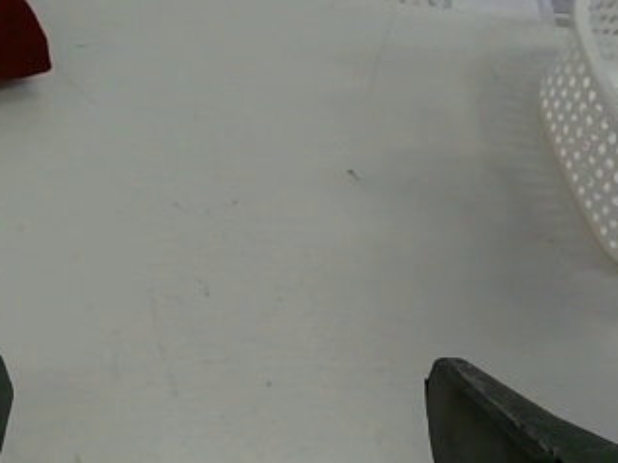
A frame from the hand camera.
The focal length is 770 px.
The range from the camera to the spot at pixel x=493, y=280 is 51.7 centimetres.
The spot at pixel x=184, y=219 and the spot at pixel x=495, y=325 are 20.9 centimetres apart.
The spot at pixel x=87, y=249 has a depth from the camera of 42.7 centimetres.
From the camera's viewpoint, the farther of the spot at pixel x=441, y=235 and the spot at pixel x=53, y=180 is the spot at pixel x=441, y=235.
Measured in 3D, the distance from the spot at pixel x=22, y=184 to the spot at pixel x=493, y=280 is 30.4 centimetres.
